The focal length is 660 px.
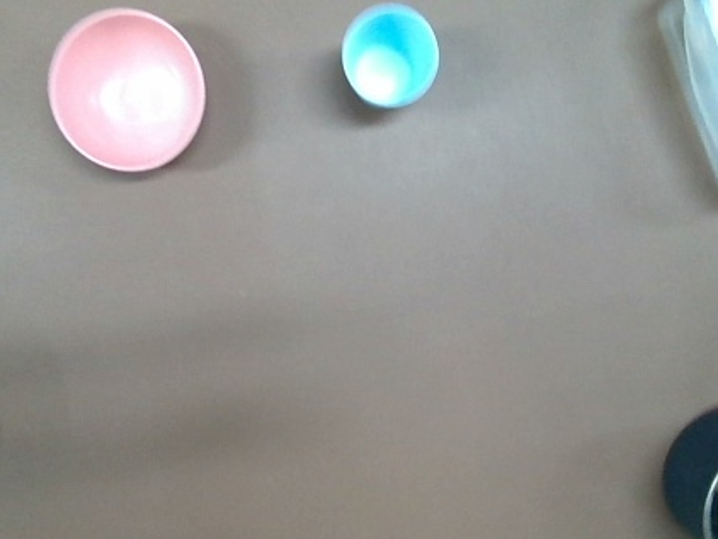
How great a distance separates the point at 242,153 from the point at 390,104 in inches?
5.75

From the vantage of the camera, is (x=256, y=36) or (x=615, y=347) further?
(x=615, y=347)

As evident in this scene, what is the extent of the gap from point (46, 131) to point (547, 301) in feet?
1.67

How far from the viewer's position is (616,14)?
0.63 metres

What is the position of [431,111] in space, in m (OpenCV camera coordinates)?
(0.066, -0.146, 0.631)

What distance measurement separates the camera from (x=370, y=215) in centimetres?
63.8

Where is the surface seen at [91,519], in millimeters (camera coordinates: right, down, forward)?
(-284, 264, 660)

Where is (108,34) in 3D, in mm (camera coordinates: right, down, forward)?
(-224, -209, 588)

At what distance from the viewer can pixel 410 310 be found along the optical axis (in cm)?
64.8

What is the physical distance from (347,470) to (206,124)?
0.37 metres

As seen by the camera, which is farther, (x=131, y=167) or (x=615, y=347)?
(x=615, y=347)

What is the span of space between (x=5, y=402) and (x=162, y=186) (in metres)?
0.28

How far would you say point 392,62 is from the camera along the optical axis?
2.035 ft

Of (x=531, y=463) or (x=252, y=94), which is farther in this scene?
(x=531, y=463)

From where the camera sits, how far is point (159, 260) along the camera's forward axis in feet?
2.08

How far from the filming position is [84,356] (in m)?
0.64

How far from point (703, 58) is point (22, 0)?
0.60 metres

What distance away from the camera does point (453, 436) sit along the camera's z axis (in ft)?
2.17

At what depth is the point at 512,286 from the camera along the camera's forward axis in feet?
2.13

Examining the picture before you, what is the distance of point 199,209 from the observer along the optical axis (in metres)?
0.63

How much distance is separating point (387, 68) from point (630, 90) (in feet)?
0.74
